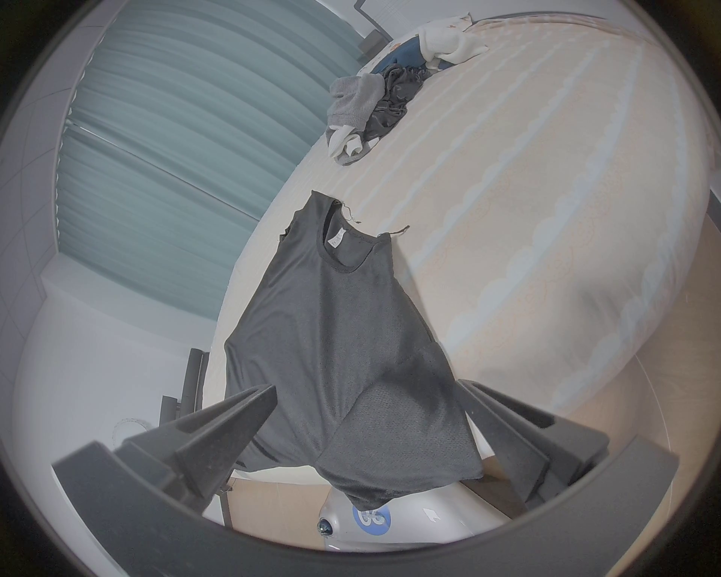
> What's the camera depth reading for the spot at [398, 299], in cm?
16.7
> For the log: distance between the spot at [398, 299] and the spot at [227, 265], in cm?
217.4
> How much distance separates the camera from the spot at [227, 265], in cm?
179.1
